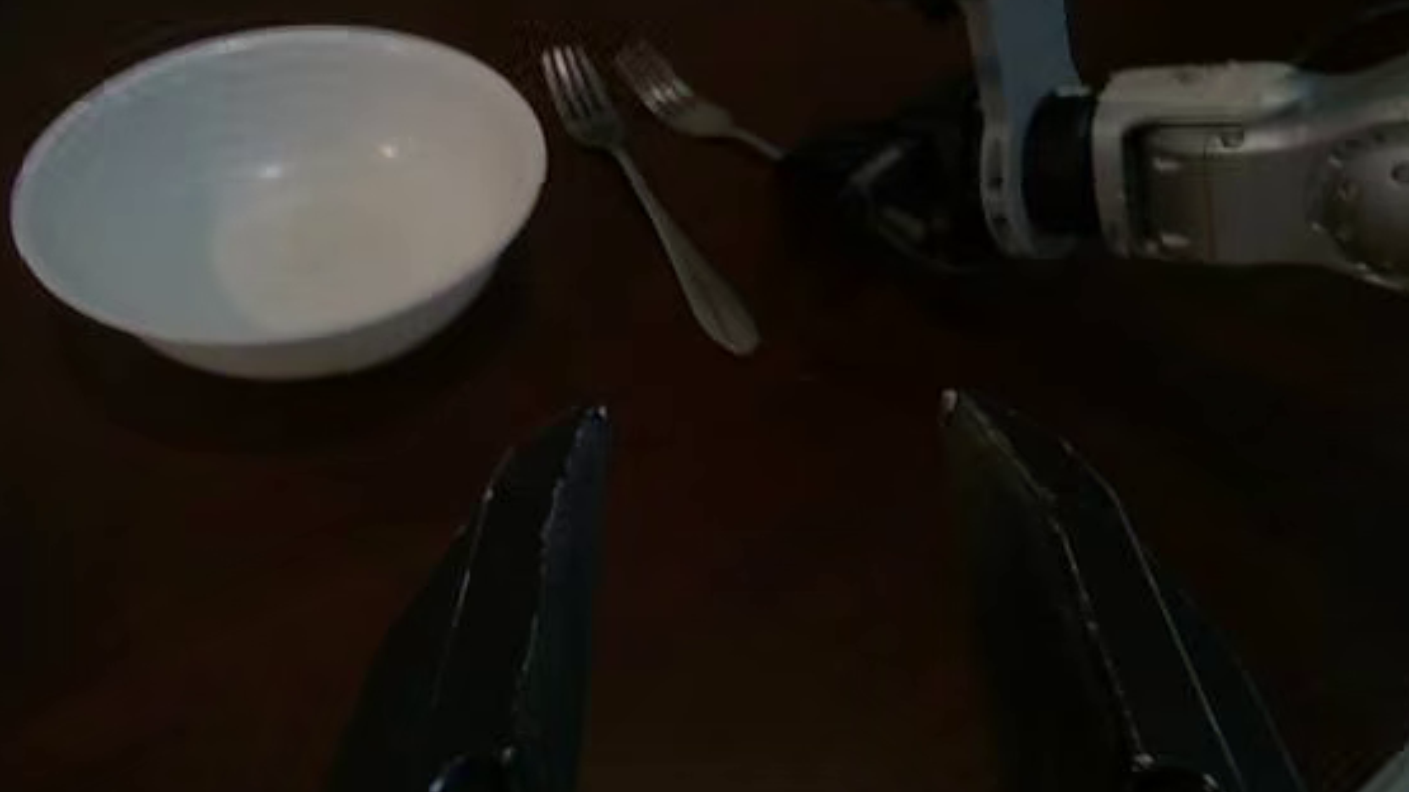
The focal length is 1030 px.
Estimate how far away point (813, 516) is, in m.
0.286
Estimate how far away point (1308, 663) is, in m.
0.277
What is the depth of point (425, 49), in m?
0.353
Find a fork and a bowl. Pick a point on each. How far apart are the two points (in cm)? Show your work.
Fork: at (575, 82), depth ≈ 41.3 cm
Bowl: at (275, 204), depth ≈ 34.4 cm
Difference across the image ≈ 10.9 cm
Depth difference = 41.3 - 34.4 = 6.9 cm
Distance = √(difference across the image² + depth difference²) = √(10.9² + 6.9²) = 12.9 cm
